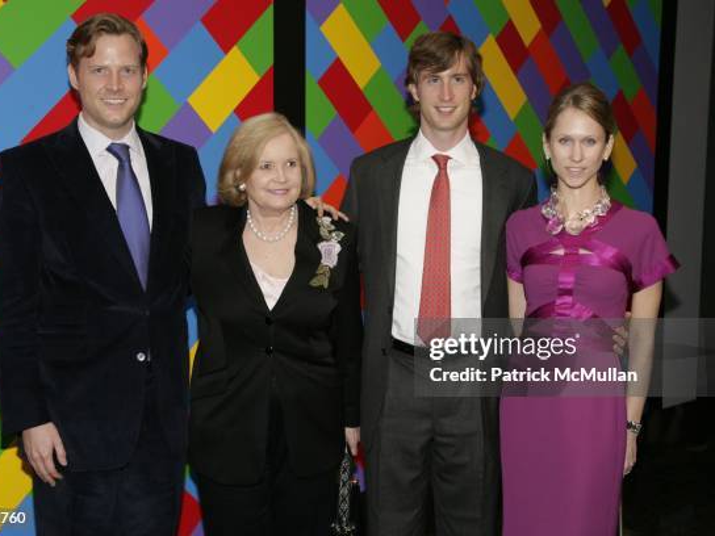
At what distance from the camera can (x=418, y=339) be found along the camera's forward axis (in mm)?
2551

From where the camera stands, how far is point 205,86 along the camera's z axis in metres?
3.07

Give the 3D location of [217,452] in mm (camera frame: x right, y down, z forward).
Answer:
(-395, 520, 2217)

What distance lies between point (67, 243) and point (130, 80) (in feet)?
1.62

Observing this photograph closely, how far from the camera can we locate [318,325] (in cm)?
227

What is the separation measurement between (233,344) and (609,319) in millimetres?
1104

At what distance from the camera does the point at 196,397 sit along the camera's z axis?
224 cm

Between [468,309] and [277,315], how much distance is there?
70cm

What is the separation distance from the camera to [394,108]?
371cm

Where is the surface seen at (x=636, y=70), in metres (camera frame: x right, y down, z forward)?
(1.75, -1.24, 5.00)

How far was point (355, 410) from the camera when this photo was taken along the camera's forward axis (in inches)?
97.7

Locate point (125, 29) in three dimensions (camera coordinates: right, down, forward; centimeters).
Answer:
(-65, -67, 220)

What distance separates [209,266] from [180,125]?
98 cm

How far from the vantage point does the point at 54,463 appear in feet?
7.12

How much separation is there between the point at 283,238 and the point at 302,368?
39 centimetres

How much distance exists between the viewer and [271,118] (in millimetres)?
2285

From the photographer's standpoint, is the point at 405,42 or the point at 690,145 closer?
the point at 405,42

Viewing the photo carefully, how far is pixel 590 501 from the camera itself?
2338mm

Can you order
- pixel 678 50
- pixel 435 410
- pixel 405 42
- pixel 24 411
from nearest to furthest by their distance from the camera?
pixel 24 411 → pixel 435 410 → pixel 405 42 → pixel 678 50

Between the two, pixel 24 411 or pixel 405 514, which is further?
pixel 405 514

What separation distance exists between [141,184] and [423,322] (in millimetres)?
976

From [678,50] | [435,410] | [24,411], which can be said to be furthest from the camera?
[678,50]
